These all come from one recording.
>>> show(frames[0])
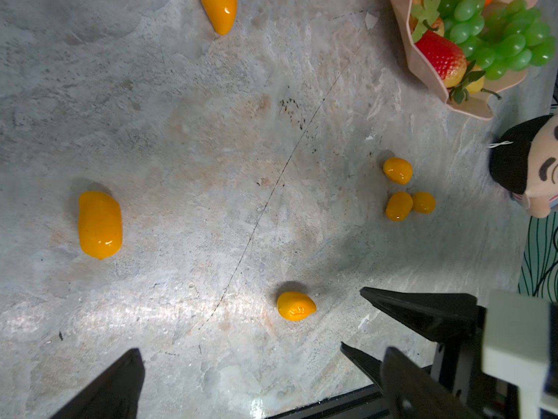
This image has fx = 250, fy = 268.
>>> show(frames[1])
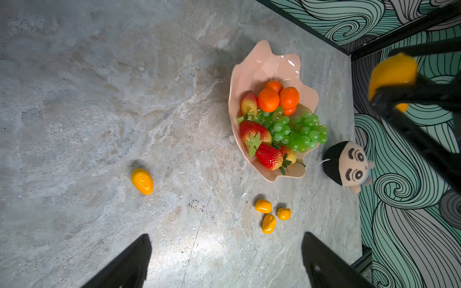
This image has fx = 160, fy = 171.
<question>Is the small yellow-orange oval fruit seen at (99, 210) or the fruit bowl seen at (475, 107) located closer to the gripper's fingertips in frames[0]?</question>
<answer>small yellow-orange oval fruit</answer>
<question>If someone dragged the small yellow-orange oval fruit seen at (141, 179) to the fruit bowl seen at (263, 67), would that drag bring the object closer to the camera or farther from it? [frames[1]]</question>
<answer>farther</answer>
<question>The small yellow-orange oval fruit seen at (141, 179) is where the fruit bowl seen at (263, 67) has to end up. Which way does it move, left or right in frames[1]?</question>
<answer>left</answer>
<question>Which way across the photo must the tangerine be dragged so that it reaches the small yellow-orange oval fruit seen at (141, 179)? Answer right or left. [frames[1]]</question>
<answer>left</answer>
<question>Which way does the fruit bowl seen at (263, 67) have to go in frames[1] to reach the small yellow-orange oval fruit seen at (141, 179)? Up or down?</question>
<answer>down</answer>
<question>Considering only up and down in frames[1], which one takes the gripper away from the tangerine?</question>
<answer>down</answer>
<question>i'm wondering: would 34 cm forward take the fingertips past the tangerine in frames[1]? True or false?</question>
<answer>True.</answer>
